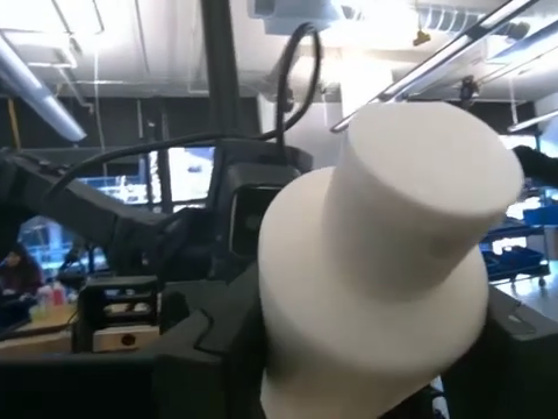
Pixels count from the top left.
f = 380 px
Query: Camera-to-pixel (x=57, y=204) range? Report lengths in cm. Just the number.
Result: 35.0
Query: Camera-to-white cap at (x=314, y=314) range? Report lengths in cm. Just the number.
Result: 6.9
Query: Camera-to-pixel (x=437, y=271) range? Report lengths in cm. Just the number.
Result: 6.2
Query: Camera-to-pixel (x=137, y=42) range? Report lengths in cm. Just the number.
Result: 370.6
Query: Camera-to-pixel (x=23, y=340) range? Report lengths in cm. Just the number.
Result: 162.2
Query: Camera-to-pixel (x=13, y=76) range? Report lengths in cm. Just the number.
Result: 260.6
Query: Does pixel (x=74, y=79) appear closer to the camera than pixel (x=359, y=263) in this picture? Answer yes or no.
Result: No
